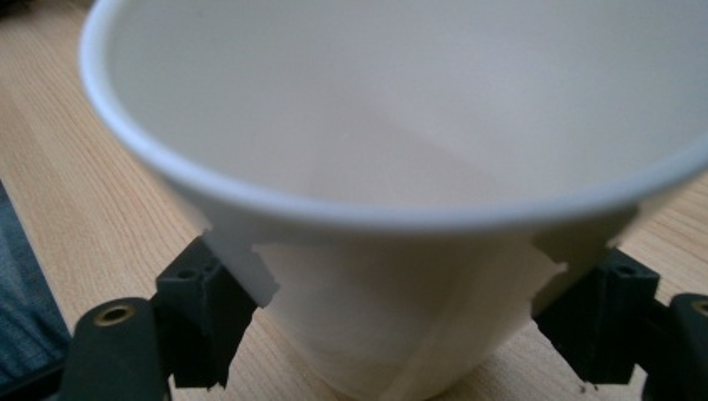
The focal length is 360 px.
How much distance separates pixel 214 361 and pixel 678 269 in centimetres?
15.1

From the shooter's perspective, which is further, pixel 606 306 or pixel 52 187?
pixel 52 187

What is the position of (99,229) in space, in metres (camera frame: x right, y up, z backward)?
(-0.110, -0.013, -0.157)

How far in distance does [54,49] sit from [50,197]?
0.153m

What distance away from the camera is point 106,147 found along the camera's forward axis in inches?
7.42

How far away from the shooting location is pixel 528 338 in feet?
0.379

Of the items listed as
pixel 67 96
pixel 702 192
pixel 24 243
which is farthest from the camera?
pixel 24 243

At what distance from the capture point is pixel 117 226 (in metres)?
0.157

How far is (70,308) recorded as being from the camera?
136mm

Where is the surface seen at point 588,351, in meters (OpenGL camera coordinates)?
(0.045, -0.029, -0.069)

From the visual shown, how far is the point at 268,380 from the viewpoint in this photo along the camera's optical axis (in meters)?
0.115

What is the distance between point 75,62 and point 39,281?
15.8 cm

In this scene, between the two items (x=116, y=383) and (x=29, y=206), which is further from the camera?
(x=29, y=206)

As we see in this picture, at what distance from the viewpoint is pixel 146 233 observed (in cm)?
15.3

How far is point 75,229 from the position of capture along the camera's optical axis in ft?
0.517

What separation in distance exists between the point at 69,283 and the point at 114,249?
0.019m

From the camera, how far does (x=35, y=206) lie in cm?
16.8
